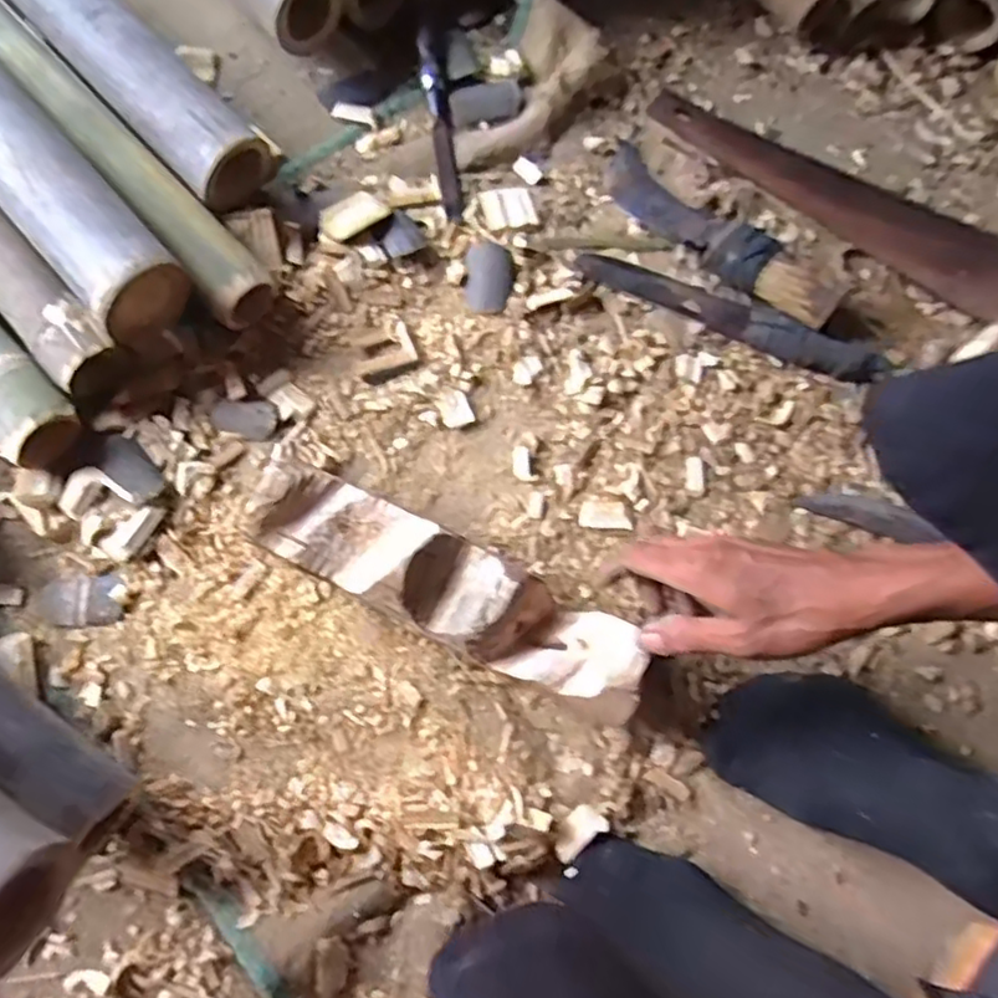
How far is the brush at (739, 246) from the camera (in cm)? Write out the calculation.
Edge pixels: (608, 169), (831, 315)
Actual span across the line of sight ≈ 23.3 cm
Span in the image = √((831 − 608)² + (315 − 169)²) = 267 px
Focal length ≈ 770 px
Distance from the camera = focal length × actual span / span in the image = 770 × 23.3 / 267 = 67.2 cm
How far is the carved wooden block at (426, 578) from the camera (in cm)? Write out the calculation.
Edge pixels: (255, 490), (640, 684)
Actual span across the line of sight ≈ 31.1 cm
Span in the image = √((640 − 255)² + (684 − 490)²) = 431 px
Distance from the camera = focal length × actual span / span in the image = 770 × 31.1 / 431 = 55.6 cm
